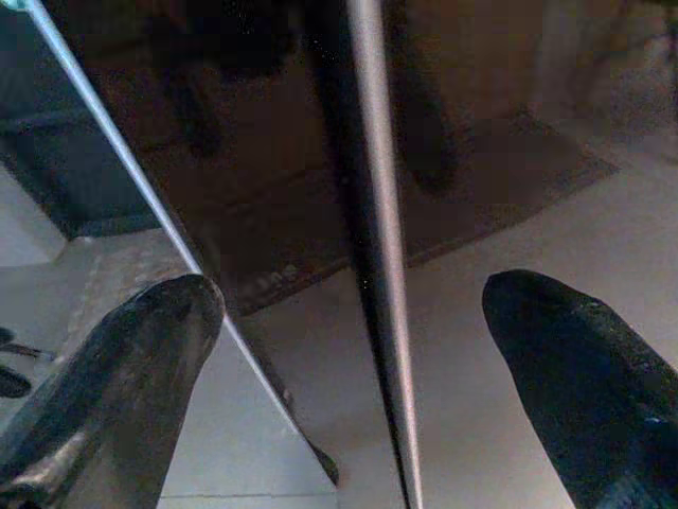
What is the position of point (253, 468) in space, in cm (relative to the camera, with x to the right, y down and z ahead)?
(-15.9, 41.1, 80.4)

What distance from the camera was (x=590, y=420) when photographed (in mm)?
67

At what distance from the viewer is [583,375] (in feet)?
0.223

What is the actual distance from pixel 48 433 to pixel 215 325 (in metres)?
0.045

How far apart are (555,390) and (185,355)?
0.067m

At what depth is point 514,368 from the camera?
9.1 centimetres

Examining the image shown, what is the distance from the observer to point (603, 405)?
64mm

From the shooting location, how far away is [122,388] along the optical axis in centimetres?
6.3

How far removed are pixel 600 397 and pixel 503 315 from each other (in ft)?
0.096

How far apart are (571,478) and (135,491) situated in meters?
0.070

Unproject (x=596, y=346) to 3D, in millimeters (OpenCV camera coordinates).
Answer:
(40, 15, 66)

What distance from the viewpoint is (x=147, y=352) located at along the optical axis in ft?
0.228

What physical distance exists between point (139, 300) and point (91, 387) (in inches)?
0.80

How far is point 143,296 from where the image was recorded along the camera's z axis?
0.080 metres

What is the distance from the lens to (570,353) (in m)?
0.071

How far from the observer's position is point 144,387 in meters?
0.068

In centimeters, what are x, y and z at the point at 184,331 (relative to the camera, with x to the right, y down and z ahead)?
(-2.9, 1.6, 8.2)
